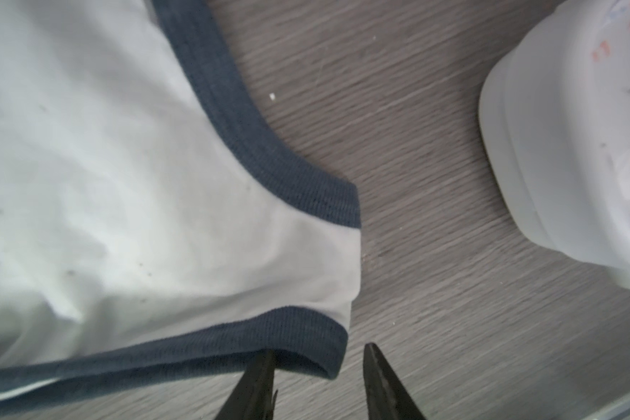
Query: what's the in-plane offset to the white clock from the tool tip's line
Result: 0.076 metres right, then 0.085 metres up
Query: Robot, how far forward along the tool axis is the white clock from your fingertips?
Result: 0.015 metres
